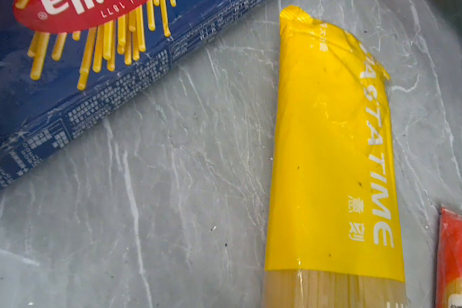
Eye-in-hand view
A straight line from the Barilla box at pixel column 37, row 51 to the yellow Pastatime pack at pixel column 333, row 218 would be 14.8 cm long.
